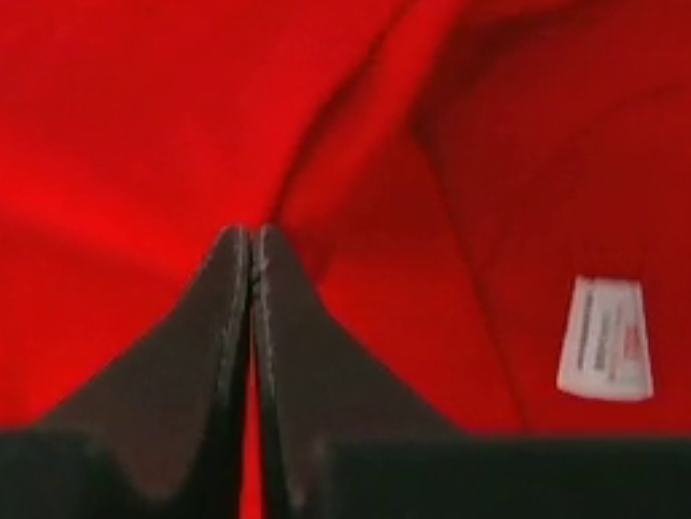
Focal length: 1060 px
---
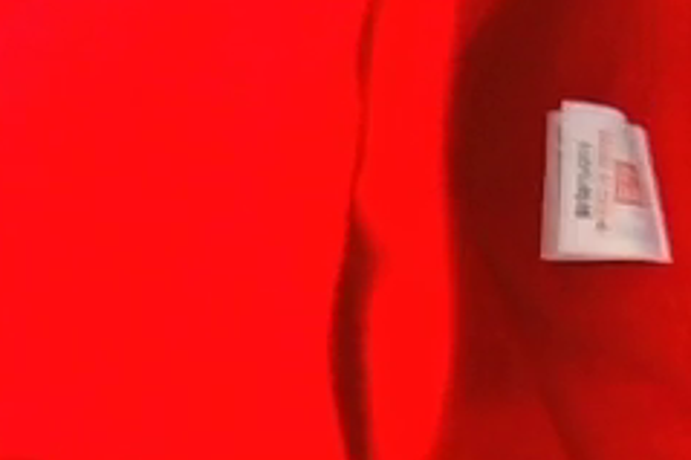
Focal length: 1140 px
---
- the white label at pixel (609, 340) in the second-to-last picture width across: 1.8 cm
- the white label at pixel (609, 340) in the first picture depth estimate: 24.0 cm
